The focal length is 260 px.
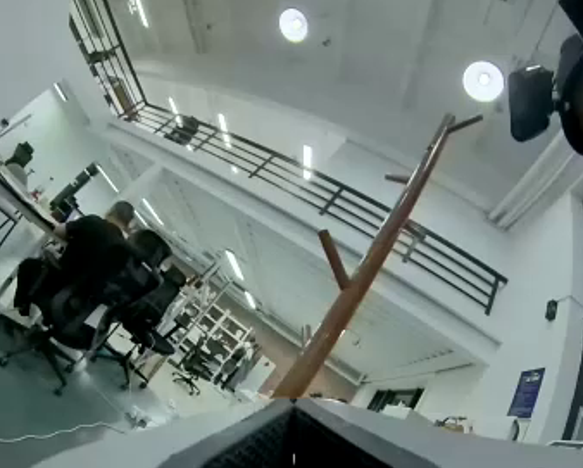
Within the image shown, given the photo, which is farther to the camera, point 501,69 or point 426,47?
point 426,47

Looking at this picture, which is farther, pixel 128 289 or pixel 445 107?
pixel 445 107

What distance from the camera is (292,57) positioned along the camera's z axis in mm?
5251

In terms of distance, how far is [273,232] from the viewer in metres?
4.04

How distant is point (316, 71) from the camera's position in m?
5.23

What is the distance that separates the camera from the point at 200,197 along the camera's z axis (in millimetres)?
4865

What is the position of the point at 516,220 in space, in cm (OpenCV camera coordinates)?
(395.5, -36.9, 379.6)

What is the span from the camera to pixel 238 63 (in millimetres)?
5905

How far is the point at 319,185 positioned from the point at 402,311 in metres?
2.47

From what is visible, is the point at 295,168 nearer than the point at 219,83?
Yes

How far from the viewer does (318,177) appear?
466.3 centimetres

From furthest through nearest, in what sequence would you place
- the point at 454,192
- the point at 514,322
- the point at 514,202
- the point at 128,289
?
1. the point at 454,192
2. the point at 514,202
3. the point at 514,322
4. the point at 128,289

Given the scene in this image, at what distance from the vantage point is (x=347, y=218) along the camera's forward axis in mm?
4158

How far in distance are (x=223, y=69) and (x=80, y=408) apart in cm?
739.1

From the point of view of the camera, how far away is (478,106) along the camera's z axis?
370.7cm

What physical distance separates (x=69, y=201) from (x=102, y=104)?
17.056 ft

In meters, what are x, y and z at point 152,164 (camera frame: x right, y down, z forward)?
(-2.774, -1.449, 4.912)

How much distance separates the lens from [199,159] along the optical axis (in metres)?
4.68

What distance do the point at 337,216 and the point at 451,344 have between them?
97.56 inches

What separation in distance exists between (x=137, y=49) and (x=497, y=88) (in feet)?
29.63

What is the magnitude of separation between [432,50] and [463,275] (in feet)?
12.45

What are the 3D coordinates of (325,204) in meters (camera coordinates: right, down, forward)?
(0.556, -0.493, 4.325)

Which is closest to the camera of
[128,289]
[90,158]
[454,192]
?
[128,289]
